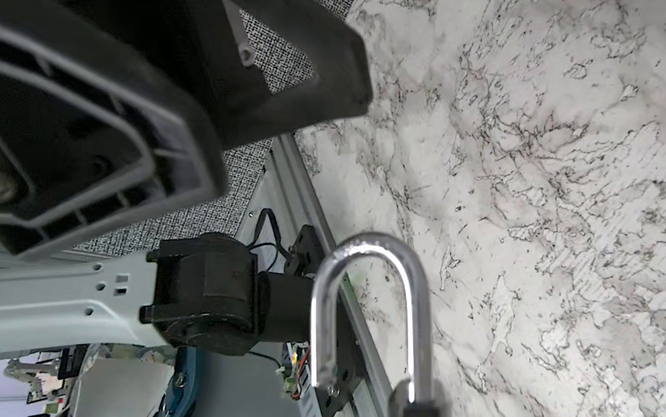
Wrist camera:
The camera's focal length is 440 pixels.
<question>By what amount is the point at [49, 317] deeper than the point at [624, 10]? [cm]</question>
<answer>15.6 centimetres</answer>
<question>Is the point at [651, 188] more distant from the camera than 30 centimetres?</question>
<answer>No</answer>
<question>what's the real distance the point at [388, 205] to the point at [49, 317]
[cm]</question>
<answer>27.0 centimetres</answer>
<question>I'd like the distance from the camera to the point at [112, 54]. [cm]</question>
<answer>8.9 centimetres</answer>
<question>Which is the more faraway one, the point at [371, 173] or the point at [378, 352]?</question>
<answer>The point at [371, 173]</answer>
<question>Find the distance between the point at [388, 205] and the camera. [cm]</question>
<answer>39.8 centimetres</answer>
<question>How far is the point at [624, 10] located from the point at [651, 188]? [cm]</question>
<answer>10.3 centimetres</answer>
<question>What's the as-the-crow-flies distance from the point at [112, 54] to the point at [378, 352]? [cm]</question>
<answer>32.1 centimetres</answer>
